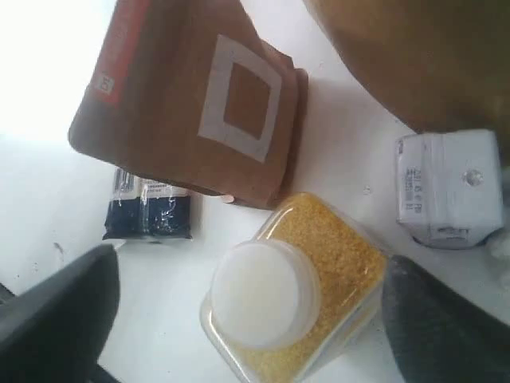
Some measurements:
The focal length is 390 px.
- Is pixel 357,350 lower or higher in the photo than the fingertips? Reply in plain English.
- Pixel 357,350 is lower in the photo.
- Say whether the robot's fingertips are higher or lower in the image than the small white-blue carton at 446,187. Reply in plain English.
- In the image, the robot's fingertips appear lower than the small white-blue carton at 446,187.
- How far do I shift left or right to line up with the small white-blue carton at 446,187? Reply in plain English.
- The left/right gap between the gripper fingers and the small white-blue carton at 446,187 measures 0.086 meters right.
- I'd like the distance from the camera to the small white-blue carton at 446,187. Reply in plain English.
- In camera coordinates, the small white-blue carton at 446,187 has a depth of 0.174 meters.
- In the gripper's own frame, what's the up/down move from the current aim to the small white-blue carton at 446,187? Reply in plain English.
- To line the gripper up with the small white-blue carton at 446,187 in its own frame, it must move 0.005 meters up.
